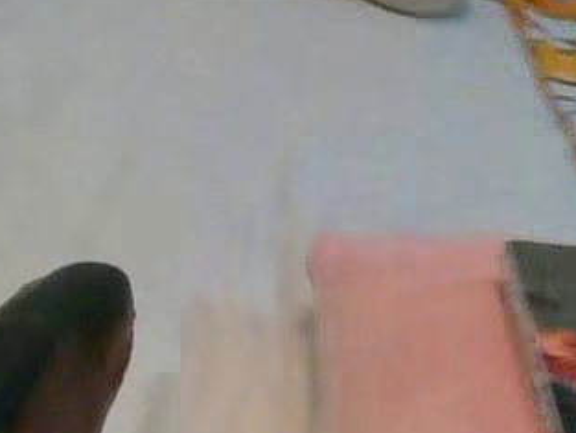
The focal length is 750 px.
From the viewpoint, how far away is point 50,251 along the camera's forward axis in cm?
46.7

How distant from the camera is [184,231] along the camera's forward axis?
0.511 meters

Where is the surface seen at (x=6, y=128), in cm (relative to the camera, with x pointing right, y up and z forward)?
(-21.8, 6.8, 58.5)

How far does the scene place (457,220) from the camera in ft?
1.928

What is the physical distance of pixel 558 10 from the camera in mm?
1142

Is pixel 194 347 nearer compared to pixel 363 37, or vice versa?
pixel 194 347

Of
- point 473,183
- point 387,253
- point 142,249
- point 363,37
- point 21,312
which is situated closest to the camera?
point 21,312

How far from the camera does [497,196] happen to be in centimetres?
63.2

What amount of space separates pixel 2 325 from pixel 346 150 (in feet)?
1.921

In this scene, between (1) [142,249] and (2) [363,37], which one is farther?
(2) [363,37]

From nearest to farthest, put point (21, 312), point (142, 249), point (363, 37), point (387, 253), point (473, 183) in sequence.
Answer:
point (21, 312), point (387, 253), point (142, 249), point (473, 183), point (363, 37)

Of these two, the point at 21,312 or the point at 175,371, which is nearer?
the point at 21,312

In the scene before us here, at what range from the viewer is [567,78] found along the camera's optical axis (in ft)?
2.931

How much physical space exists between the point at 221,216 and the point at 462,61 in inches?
18.78

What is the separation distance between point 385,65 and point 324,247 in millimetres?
488

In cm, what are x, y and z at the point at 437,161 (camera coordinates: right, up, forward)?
(13.2, 4.9, 66.9)

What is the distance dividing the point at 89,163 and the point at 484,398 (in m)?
0.392

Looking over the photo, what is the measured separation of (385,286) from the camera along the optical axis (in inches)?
13.05

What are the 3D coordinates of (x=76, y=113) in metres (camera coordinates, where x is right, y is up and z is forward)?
(-0.175, 0.085, 0.624)

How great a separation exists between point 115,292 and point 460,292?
22.5cm

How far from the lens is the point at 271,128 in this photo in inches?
26.15

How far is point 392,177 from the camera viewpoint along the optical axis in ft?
2.061

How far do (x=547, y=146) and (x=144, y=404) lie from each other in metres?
0.512
